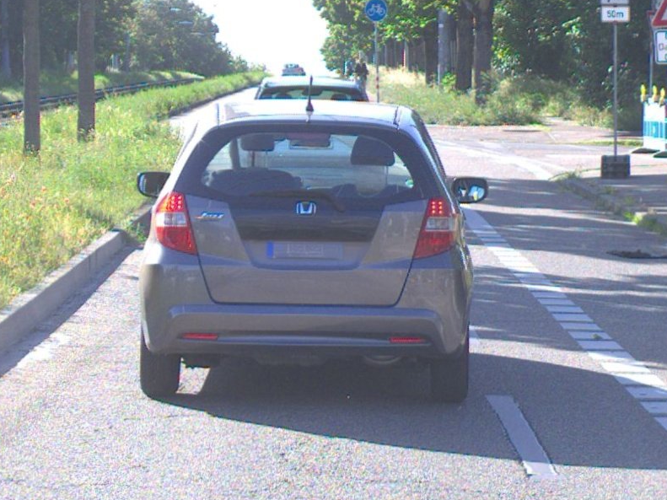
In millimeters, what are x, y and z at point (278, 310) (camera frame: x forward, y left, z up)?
(13586, 256, -281)

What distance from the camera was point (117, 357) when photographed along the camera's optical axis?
17.0 m

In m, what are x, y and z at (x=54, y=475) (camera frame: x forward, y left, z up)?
(11.98, 1.15, -0.93)

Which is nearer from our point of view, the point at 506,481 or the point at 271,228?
the point at 506,481

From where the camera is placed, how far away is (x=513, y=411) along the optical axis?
14.6 m

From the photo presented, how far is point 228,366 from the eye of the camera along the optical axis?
45.0 feet

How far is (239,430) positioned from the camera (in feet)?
44.6

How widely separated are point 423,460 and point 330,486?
96 cm

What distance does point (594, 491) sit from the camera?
11.8 metres

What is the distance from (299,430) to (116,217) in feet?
45.6

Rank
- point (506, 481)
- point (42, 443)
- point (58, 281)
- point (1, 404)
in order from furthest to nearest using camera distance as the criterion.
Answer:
point (58, 281), point (1, 404), point (42, 443), point (506, 481)

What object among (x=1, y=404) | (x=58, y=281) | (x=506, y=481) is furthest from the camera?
(x=58, y=281)

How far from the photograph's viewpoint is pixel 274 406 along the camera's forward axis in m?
14.6

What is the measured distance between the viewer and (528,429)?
13.8 meters

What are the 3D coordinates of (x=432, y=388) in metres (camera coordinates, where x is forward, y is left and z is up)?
(14.20, -0.49, -0.67)

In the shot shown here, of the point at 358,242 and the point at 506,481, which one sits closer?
the point at 506,481

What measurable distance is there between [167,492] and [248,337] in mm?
2208

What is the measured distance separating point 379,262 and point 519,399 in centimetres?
198

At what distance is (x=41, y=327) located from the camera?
1781 centimetres

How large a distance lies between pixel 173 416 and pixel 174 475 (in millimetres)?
2217

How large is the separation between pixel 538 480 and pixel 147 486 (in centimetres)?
162

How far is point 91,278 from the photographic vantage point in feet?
69.1
